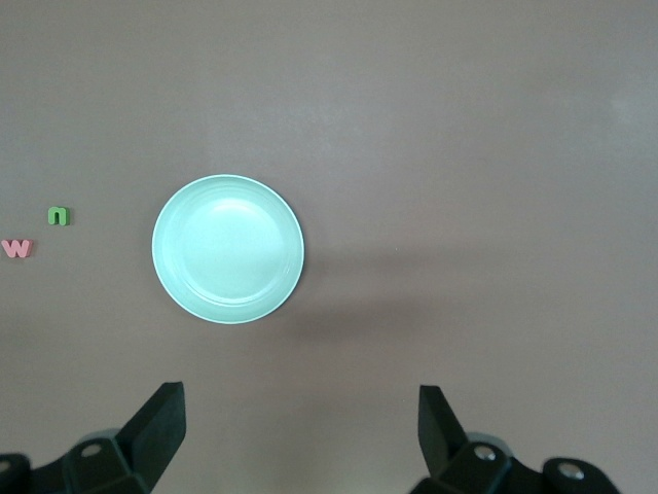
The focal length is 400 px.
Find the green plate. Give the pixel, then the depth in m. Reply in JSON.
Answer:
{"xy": [228, 250], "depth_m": 0.544}

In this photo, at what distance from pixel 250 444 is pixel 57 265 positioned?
1.233 ft

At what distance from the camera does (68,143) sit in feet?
1.713

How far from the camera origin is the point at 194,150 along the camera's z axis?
0.527 meters

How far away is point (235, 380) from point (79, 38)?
49.9 cm

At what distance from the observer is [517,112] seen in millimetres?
526

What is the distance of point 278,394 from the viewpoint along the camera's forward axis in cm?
57.9

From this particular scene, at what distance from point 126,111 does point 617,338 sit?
754 millimetres

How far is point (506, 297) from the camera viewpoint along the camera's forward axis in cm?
56.3

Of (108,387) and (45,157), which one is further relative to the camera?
(108,387)

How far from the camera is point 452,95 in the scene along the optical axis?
1.710 ft

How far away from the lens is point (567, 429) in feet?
1.941

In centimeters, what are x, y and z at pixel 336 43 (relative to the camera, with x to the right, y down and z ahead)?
(0.7, -26.3, 50.9)

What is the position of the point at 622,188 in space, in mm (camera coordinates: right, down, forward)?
(401, -82, 543)

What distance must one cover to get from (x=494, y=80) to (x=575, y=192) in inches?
7.49

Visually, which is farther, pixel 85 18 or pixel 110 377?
pixel 110 377

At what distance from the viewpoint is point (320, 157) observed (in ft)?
1.742
